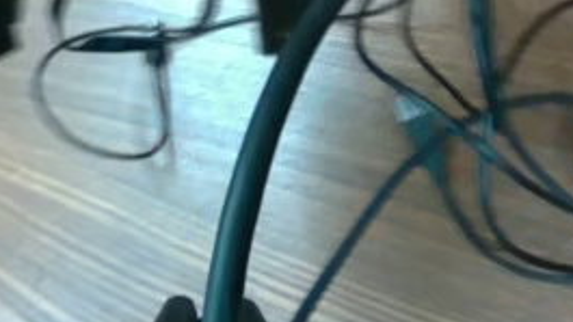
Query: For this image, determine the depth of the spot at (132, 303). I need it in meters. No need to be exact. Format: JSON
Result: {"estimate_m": 0.45}
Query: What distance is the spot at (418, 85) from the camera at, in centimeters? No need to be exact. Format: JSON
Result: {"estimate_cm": 39}
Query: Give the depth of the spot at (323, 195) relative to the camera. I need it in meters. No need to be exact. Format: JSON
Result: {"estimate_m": 0.40}
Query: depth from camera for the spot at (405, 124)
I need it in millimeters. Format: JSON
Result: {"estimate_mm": 388}
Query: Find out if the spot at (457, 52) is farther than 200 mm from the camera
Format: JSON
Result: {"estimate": true}
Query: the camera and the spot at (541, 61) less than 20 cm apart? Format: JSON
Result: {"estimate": false}
